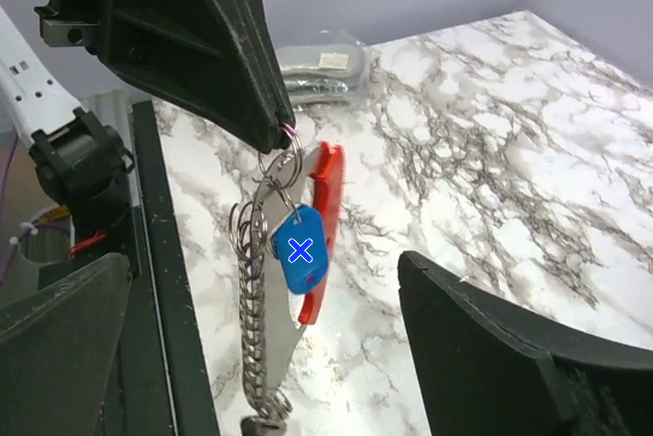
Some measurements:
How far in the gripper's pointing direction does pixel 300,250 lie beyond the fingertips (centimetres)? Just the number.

1.8

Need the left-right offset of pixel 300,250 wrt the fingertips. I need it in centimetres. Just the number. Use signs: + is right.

1.4

